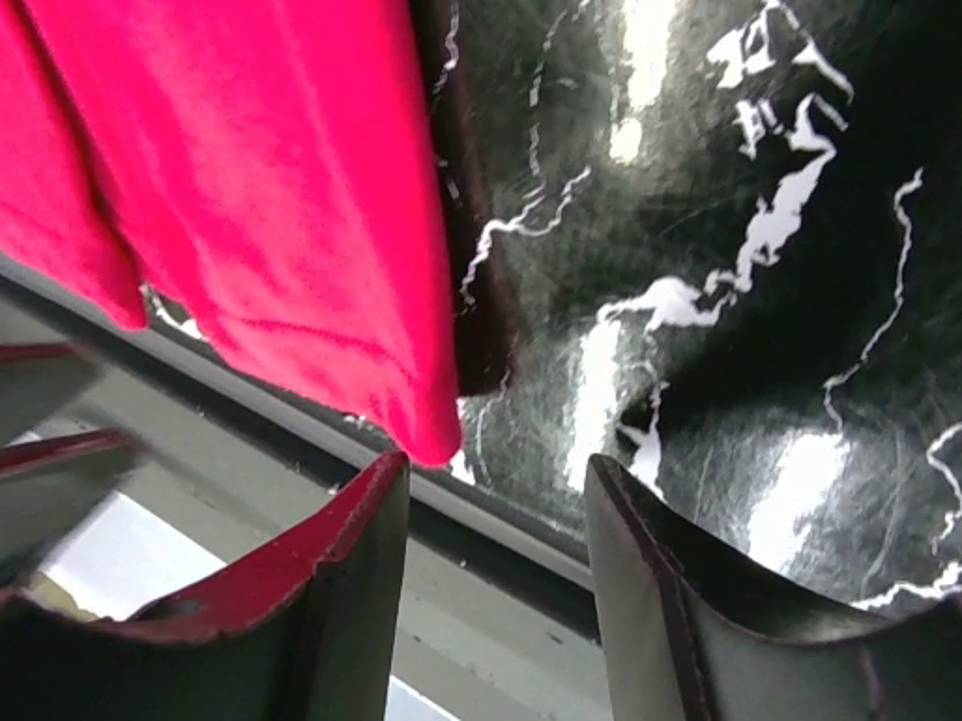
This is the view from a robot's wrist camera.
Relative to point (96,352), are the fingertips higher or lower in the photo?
The fingertips are lower in the photo.
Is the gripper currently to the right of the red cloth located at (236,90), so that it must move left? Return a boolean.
True
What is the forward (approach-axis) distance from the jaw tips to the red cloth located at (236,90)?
Looks like 5.1 centimetres.
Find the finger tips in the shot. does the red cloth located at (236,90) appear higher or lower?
In the shot, the red cloth located at (236,90) appears higher than the finger tips.
